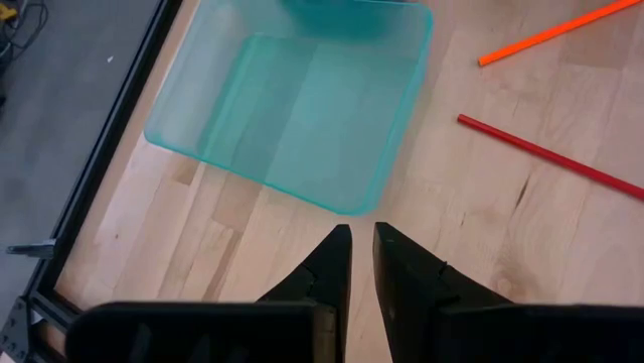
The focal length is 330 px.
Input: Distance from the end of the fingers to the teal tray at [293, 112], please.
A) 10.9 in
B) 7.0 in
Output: A
